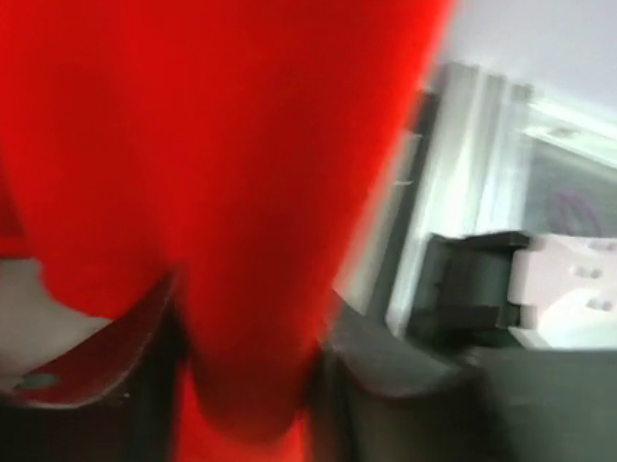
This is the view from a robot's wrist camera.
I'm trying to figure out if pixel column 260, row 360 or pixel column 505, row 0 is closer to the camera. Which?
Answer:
pixel column 260, row 360
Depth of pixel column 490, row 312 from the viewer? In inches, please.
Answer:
13.1 inches
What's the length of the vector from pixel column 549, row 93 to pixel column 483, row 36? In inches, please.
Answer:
4.0 inches
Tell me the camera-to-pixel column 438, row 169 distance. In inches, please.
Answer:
21.7 inches
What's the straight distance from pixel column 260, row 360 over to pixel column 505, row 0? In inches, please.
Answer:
20.5 inches
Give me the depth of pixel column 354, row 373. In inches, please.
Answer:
3.2 inches
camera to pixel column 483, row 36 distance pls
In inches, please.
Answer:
22.7 inches
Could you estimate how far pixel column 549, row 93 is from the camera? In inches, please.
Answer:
24.2 inches
